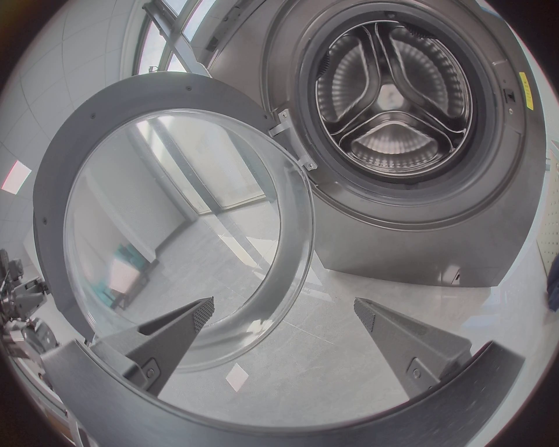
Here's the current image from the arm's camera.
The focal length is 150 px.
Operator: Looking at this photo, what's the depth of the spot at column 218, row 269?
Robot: 1.008 m
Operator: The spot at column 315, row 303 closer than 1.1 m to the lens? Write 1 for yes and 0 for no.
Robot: 1
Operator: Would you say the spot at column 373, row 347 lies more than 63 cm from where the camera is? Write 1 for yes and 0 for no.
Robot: 0
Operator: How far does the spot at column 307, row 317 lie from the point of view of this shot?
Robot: 0.457 m
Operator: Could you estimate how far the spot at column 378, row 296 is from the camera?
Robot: 0.384 m
